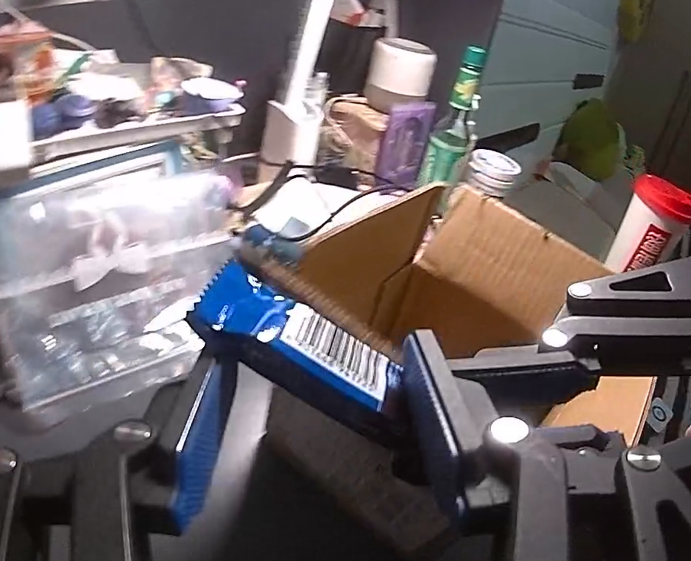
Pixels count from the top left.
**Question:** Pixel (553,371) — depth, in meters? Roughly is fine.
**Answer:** 0.12

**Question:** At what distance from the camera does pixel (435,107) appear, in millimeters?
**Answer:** 634

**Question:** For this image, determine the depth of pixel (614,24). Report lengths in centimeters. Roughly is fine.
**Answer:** 179

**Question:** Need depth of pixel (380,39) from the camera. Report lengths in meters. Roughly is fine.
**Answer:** 0.60

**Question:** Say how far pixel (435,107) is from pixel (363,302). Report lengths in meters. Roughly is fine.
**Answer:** 0.42

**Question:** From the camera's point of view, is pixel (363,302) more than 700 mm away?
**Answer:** Nope

